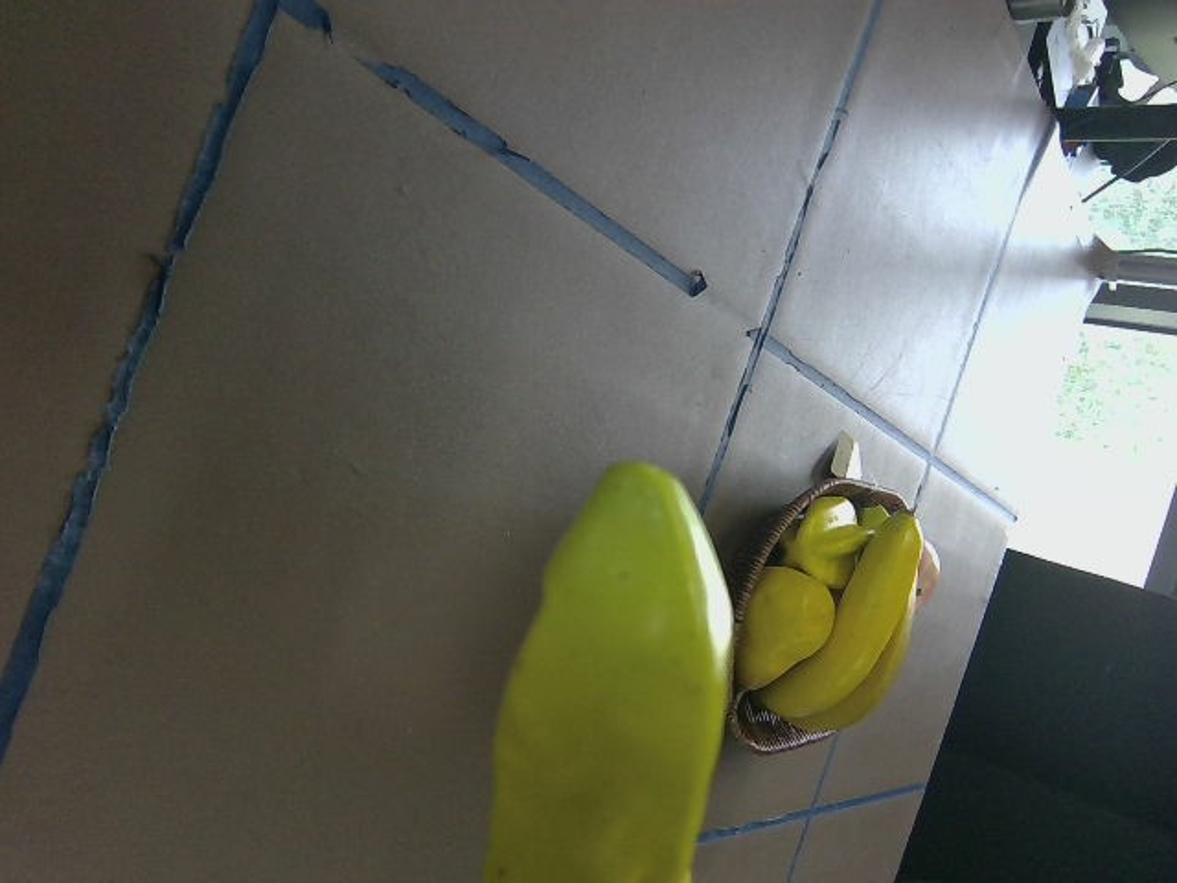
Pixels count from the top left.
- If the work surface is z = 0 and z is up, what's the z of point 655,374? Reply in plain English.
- Its height is 0.0 cm.
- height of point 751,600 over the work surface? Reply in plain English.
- It's 4.0 cm up.
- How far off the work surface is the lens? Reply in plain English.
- The camera is at 32.5 cm.
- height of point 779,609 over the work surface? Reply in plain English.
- It's 5.9 cm up.
